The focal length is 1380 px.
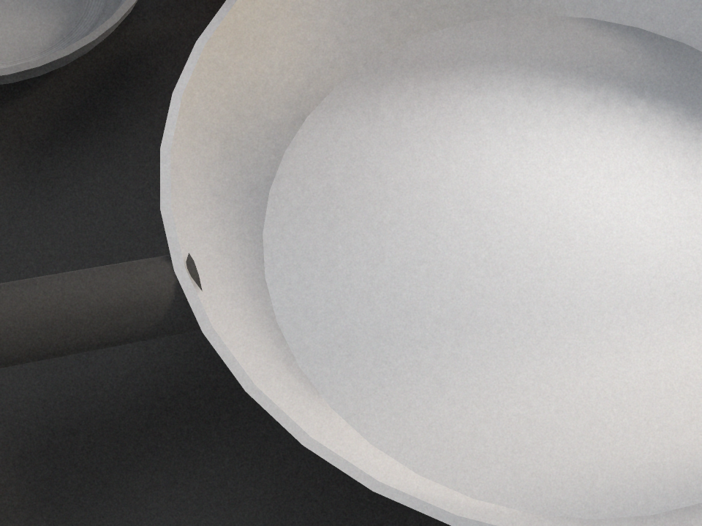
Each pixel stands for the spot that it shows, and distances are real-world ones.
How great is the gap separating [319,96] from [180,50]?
54 millimetres

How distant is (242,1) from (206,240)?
82mm

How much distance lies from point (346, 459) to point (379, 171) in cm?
12.6

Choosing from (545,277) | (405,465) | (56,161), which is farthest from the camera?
(56,161)

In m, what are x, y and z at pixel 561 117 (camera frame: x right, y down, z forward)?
(0.069, -0.048, 0.449)

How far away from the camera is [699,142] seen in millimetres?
444

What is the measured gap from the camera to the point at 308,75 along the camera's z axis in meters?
0.447

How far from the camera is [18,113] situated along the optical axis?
45.4cm

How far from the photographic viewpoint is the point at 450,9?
18.46 inches

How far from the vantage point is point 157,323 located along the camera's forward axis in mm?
365

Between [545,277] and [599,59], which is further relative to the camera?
[599,59]

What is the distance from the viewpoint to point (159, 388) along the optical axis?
0.398m

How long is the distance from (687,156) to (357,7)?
0.117 m

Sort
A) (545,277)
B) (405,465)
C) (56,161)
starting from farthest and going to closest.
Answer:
(56,161) → (545,277) → (405,465)

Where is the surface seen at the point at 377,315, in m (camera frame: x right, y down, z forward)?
(0.008, 0.016, 0.407)

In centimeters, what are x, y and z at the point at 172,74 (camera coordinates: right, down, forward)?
(-6.0, -6.3, 46.4)

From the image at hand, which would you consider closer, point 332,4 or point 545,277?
point 545,277

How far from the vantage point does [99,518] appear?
37.5 cm

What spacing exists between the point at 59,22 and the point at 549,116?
0.170m

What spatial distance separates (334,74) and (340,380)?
113mm

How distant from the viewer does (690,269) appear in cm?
41.6

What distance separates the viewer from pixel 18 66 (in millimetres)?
431

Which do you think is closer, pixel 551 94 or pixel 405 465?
pixel 405 465
